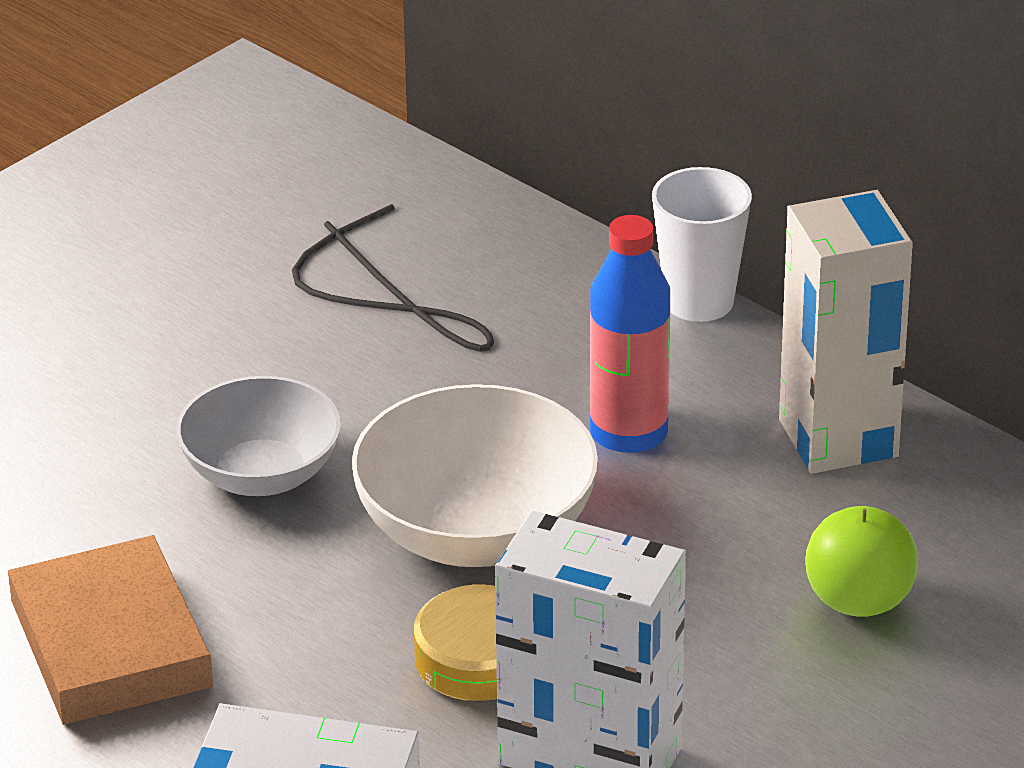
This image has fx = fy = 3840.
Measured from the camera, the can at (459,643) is 2.51 m away.
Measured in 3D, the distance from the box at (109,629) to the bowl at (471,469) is 0.30 m.
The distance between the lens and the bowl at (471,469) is 2.69 m.
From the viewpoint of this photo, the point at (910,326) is 3.06 m away.
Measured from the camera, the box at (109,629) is 2.53 m away.
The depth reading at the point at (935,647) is 2.55 m.
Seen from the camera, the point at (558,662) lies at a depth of 2.39 m.
